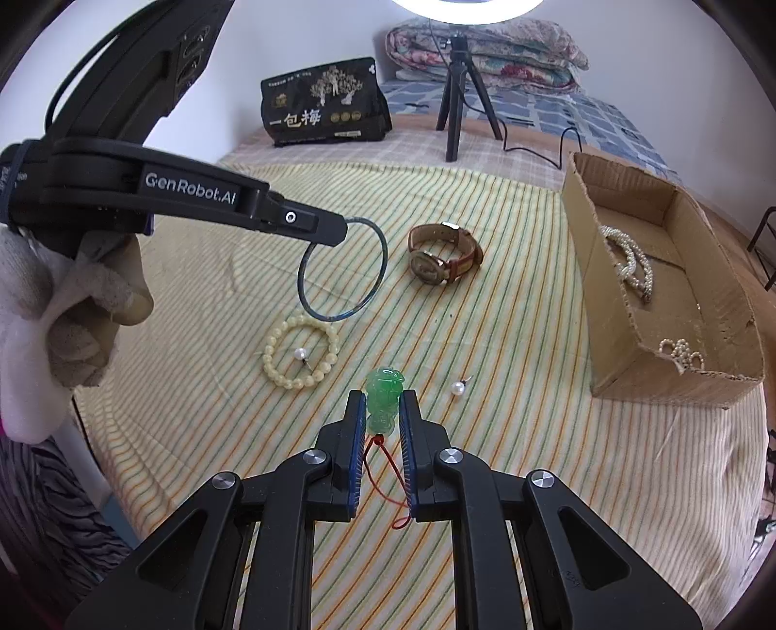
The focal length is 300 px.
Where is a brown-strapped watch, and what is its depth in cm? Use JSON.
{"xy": [429, 267], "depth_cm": 22.2}
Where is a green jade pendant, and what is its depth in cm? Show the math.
Position in the image: (383, 381)
Edges: (379, 433), (386, 367)
Size in pixels = √((386 − 379)² + (433 − 367)²) = 66 px
Physical size ≈ 2.8 cm
Distance = focal length × physical size ÷ size in pixels = 300 × 2.8 ÷ 66 = 12.7 cm
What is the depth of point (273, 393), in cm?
19.3
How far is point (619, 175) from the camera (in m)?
0.228
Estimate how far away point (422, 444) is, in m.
0.084
